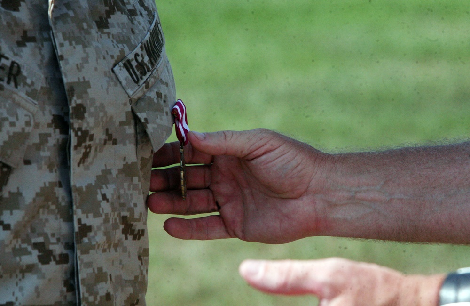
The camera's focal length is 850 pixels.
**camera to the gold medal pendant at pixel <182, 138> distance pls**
80.5 cm.

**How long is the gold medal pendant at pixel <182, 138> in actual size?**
9.3 cm.

